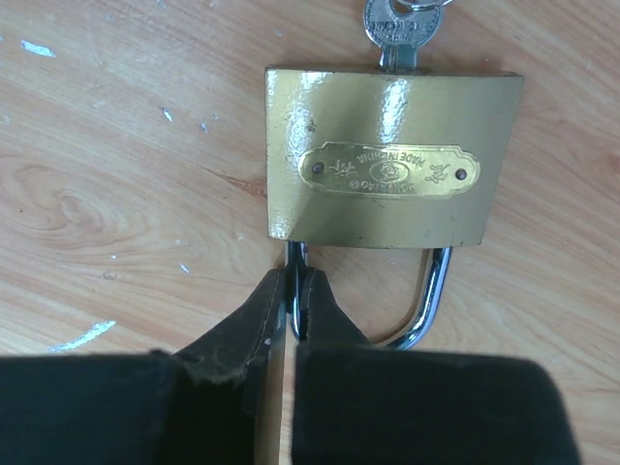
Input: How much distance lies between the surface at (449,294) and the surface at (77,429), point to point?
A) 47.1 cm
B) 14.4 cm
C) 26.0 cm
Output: B) 14.4 cm
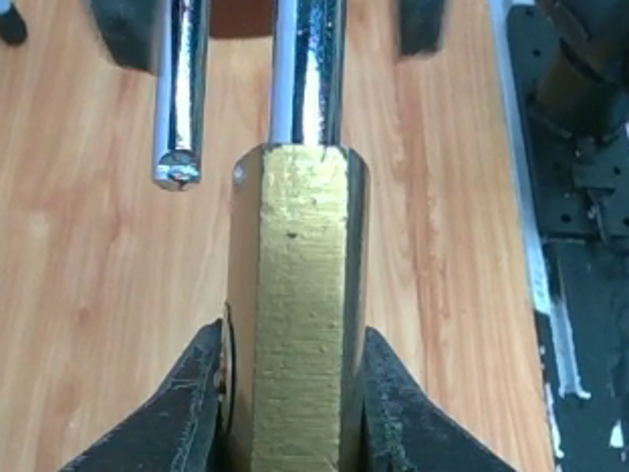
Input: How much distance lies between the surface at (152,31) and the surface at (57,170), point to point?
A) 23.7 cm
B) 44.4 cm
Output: B) 44.4 cm
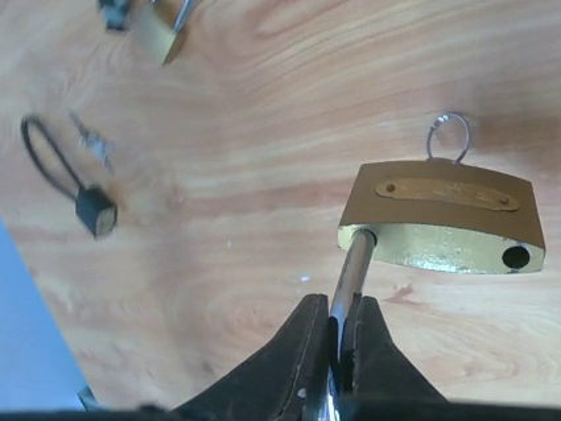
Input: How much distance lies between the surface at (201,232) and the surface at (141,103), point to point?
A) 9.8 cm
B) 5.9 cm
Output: A) 9.8 cm
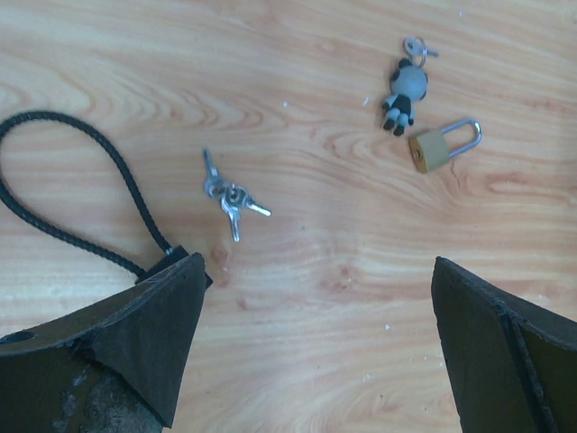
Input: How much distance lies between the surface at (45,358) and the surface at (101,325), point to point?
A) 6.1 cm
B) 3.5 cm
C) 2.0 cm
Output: C) 2.0 cm
